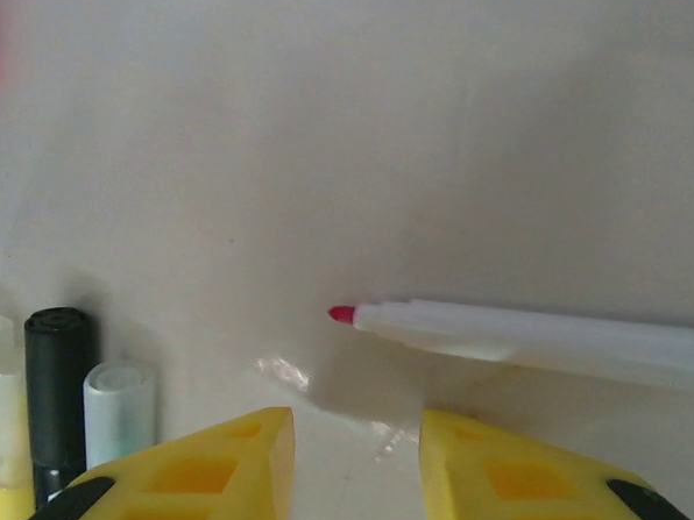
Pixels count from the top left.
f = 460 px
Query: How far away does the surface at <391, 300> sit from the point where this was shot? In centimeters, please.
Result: Roughly 8.9 centimeters.
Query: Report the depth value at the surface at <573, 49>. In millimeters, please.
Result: Roughly 69 millimeters.
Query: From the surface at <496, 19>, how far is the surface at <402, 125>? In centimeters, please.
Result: Roughly 2.2 centimeters.
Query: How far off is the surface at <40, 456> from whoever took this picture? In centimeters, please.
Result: Roughly 11.6 centimeters.
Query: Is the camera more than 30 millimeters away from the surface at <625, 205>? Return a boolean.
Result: True
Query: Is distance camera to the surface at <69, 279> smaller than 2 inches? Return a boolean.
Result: False
